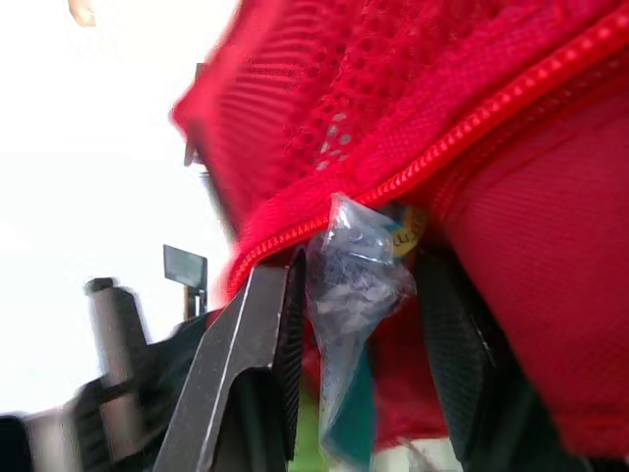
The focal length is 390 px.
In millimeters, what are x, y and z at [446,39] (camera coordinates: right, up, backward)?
(22, 34, -66)

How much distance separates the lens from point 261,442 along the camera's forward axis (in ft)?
0.202

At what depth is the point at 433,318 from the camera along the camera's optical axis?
2.95 inches

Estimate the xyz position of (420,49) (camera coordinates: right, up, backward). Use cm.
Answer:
(1.9, 3.5, -7.1)

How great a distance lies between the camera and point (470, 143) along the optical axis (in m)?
0.058

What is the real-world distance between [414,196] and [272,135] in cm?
4.9

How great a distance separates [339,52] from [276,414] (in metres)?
0.080

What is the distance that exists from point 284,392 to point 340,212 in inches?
1.37

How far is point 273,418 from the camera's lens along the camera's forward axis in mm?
62

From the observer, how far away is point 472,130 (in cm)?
5.7

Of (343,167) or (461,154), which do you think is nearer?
(461,154)

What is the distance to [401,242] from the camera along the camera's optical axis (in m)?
0.077

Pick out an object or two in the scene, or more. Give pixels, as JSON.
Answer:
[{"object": "clear plastic packet", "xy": [353, 266]}]

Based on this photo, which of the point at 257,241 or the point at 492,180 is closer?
the point at 492,180

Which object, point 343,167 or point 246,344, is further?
point 343,167

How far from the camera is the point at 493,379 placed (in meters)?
0.057

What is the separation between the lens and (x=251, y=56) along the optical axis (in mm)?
126

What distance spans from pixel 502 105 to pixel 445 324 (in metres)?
0.038
